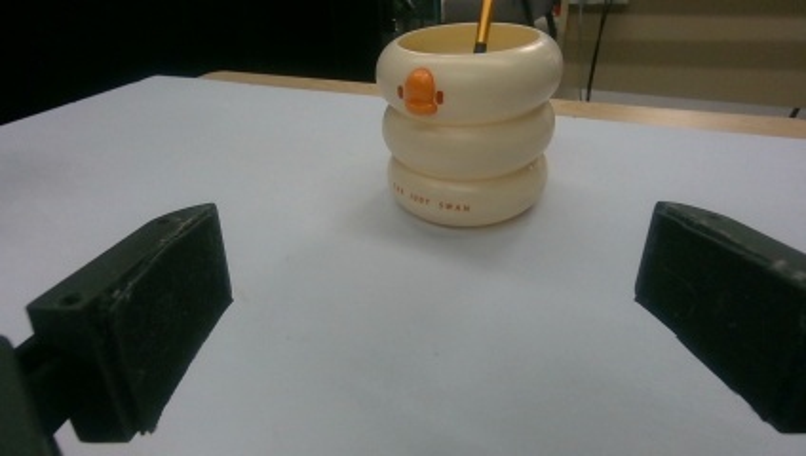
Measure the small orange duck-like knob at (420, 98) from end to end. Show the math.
Actual span ≈ 2.2 cm
Endpoints: (412, 72), (426, 115)
Apparent span = √((426 - 412)² + (115 - 72)²) = 45 px
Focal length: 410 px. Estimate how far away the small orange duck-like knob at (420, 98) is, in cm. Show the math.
Depth = focal length × actual span / apparent span = 410 × 2.2 / 45 = 20.0 cm
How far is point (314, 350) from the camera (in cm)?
18.5
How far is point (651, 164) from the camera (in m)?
0.292
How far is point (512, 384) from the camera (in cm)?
16.3
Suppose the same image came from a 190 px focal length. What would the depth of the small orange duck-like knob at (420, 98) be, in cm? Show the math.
Depth = focal length × actual span / apparent span = 190 × 2.2 / 45 = 9.3 cm
